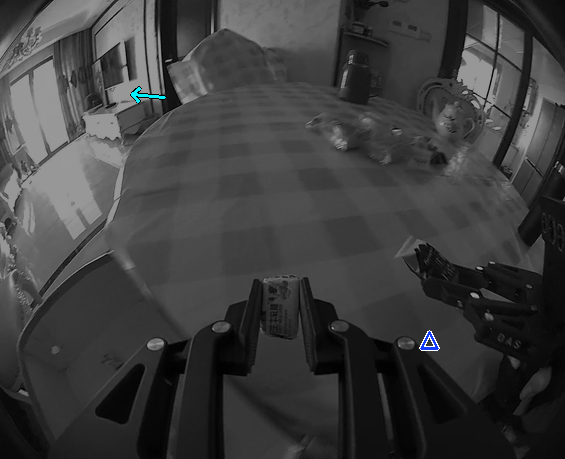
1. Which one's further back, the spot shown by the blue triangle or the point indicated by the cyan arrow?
the point indicated by the cyan arrow
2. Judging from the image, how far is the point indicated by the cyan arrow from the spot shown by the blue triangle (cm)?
375.6 cm
